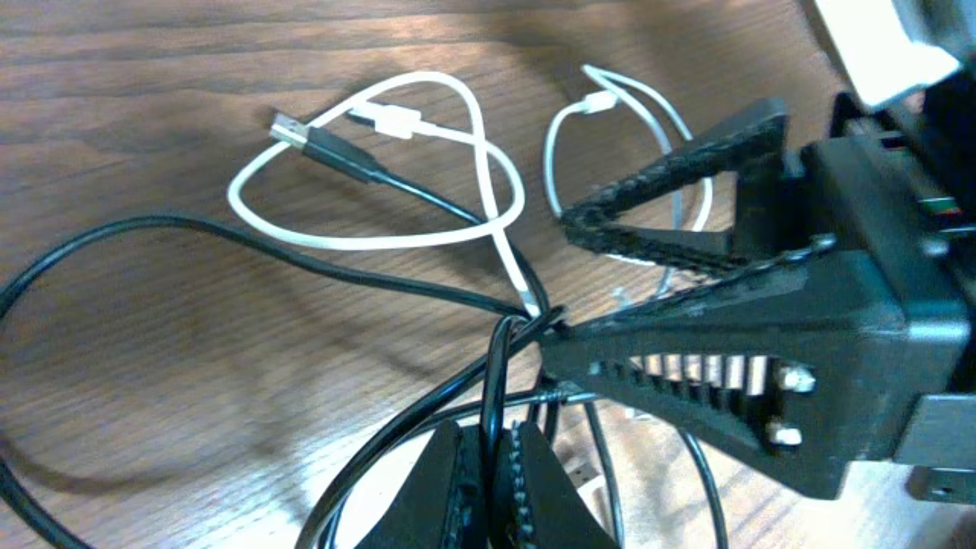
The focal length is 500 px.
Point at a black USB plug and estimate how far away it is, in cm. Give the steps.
Location: (316, 142)
Edge pixels: (274, 122), (383, 177)
Size in pixels = √((383 − 274)² + (177 − 122)²) = 122 px
True size ≈ 4.5 cm
Depth = focal length × true size ÷ size in pixels = 500 × 4.5 ÷ 122 = 18.4 cm
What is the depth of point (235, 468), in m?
0.168
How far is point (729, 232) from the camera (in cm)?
18.3
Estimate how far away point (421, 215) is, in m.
0.211
